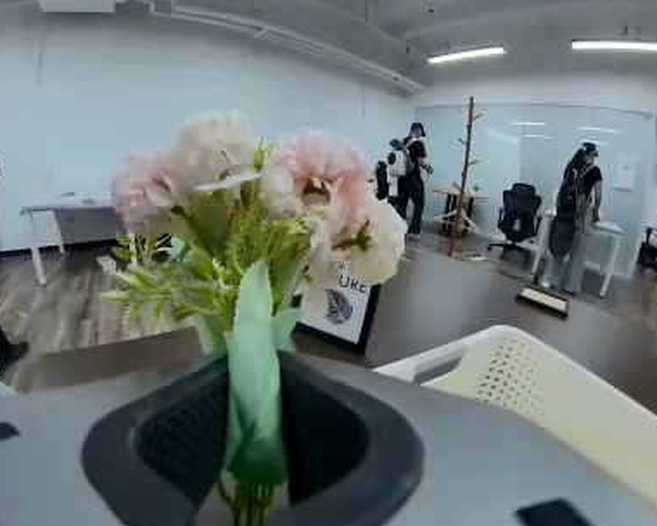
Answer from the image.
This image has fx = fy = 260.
which nearer the flowers located at (242, 208) or point (270, 37): The flowers located at (242, 208)
closer: point (481, 187) or point (464, 301): Point (464, 301)
nearest to cam (point (453, 101)|point (261, 404)): Point (261, 404)
point (374, 218) z-depth: 129mm
